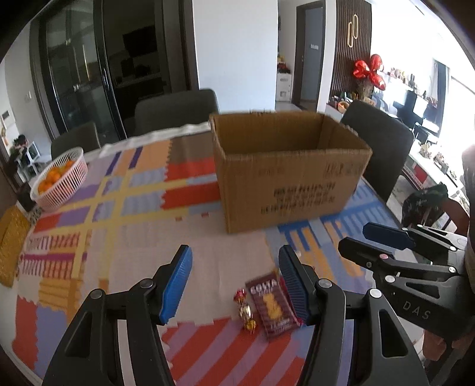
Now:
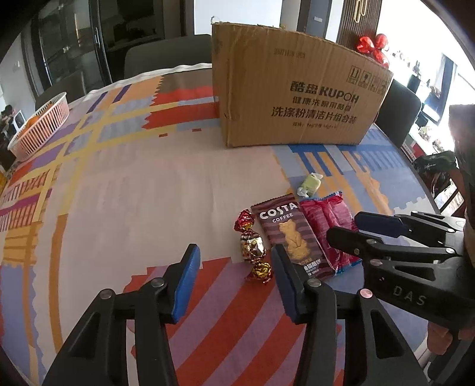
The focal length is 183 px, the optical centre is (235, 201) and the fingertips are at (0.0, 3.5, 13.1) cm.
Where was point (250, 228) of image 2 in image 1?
[243, 300]
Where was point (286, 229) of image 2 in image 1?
[267, 299]
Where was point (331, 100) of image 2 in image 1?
[309, 192]
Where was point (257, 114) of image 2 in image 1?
[249, 214]
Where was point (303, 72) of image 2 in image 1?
[283, 180]
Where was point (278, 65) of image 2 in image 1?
[263, 181]
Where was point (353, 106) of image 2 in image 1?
[330, 190]
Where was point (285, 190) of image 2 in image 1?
[270, 268]
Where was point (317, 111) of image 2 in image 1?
[298, 202]
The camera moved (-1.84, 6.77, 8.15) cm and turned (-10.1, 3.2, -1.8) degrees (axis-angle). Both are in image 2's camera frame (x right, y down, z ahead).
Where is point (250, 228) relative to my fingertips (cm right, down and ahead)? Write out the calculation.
Match in image 1: (243, 300)
Lens distortion: too large to triangulate
Depth ≈ 15.6 cm
Right of the camera = (x - centre x) · depth / focal length = (250 - 235) · 15.6 / 183 = 1.3 cm
Down from the camera = (y - centre y) · depth / focal length = (228 - 201) · 15.6 / 183 = 2.3 cm
Offset = (right, down, depth) - fingertips = (1.3, 2.3, 15.6) - (0.0, 3.5, 13.1) = (1.3, -1.2, 2.5) cm
Between the fingers? no
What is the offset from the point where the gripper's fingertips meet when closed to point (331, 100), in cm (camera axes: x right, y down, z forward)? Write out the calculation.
Match in image 1: (309, 192)
Lens distortion: too large to triangulate
Depth ≈ 17.3 cm
Right of the camera ≈ 11.5 cm
Down from the camera ≈ -12.3 cm
Offset = (right, down, depth) - fingertips = (11.5, -12.3, 17.3) - (0.0, 3.5, 13.1) = (11.5, -15.8, 4.2) cm
Between the fingers? no
